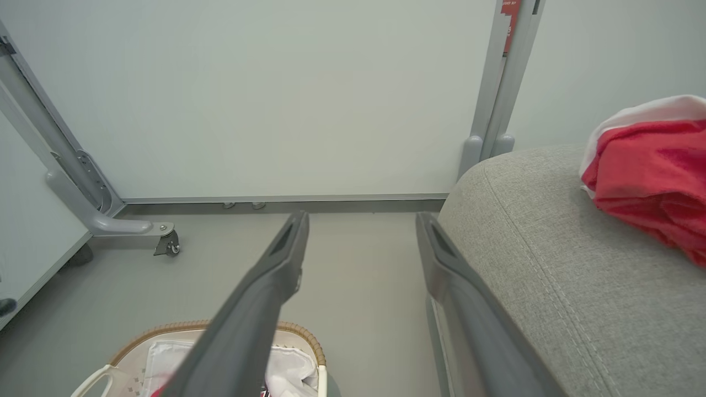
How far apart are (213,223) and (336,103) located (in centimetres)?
49.7

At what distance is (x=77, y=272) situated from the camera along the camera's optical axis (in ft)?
2.162

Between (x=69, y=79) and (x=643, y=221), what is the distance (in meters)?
0.939

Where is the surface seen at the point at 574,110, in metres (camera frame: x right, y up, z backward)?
(0.460, 0.183, -0.548)

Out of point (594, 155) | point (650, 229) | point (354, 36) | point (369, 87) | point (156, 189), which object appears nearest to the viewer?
point (650, 229)

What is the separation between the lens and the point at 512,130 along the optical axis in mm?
586

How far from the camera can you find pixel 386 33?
0.484 meters

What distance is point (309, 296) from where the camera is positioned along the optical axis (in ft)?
1.857

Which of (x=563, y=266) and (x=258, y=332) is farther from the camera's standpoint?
(x=563, y=266)

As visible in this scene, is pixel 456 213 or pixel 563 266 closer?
pixel 563 266

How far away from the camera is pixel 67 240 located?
591 millimetres

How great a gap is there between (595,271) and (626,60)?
0.544m

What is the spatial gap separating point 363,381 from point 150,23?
0.740m

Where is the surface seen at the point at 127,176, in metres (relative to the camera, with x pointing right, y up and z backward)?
(-0.603, 0.056, -0.706)

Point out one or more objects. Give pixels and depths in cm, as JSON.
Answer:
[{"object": "pale partition wall", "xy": [287, 94], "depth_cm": 55.8}]

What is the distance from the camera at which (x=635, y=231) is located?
0.203 m

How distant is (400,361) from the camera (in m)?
0.456

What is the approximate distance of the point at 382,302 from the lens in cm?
54.4
